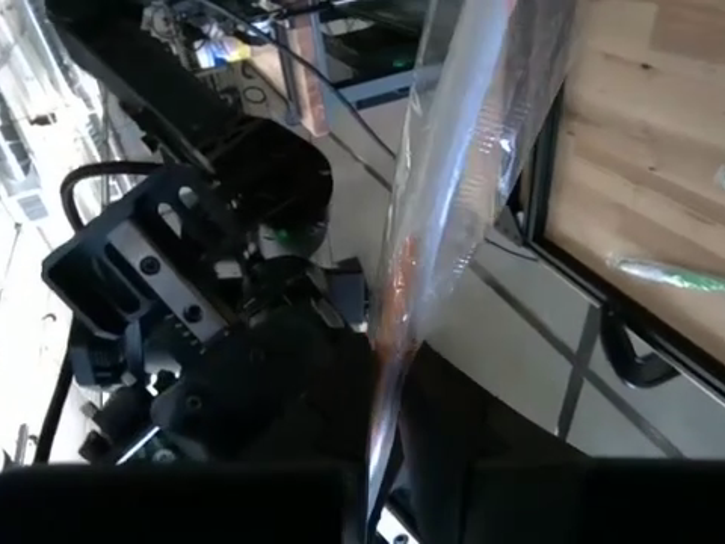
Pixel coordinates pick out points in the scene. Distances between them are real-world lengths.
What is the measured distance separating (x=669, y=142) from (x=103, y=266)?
0.46 m

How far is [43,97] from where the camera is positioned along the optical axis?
3.96 meters

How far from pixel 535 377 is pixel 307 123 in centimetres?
183.8

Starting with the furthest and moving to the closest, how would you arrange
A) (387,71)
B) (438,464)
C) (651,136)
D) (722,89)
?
(387,71) > (651,136) > (722,89) > (438,464)

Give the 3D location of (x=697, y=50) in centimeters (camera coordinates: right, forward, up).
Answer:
(25.8, 38.3, 17.1)

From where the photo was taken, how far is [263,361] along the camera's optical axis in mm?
150

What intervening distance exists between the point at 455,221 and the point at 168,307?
11.2 cm

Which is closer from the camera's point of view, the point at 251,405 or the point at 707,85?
the point at 251,405

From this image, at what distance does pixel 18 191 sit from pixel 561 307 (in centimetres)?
405.1

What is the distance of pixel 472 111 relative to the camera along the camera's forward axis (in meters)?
0.09

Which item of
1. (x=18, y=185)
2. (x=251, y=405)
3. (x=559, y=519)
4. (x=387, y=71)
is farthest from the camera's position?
(x=18, y=185)

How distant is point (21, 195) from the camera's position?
12.552ft

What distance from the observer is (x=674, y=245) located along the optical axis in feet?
1.50

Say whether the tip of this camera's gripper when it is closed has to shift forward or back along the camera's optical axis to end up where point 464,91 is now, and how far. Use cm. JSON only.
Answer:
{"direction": "back", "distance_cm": 1.9}

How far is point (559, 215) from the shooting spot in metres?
0.60

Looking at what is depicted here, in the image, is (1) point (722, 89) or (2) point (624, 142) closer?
(1) point (722, 89)

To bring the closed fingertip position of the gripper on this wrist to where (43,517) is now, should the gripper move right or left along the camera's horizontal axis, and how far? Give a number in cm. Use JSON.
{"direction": "left", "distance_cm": 3.0}

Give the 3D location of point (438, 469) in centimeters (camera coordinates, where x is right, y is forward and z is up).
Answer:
(1.2, 7.4, -3.0)

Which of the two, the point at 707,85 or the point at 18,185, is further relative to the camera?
the point at 18,185

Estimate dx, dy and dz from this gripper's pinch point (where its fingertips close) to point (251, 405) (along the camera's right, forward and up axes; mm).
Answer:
(-40, 38, -21)

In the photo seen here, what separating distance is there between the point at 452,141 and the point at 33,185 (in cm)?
467.6

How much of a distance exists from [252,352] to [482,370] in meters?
3.26

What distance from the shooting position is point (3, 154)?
3.65 m

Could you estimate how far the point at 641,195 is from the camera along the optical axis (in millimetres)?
476

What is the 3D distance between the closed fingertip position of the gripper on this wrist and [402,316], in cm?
1.8

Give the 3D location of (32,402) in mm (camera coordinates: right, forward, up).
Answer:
(-2367, 3392, -937)

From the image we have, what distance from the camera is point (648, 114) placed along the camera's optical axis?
0.44 metres
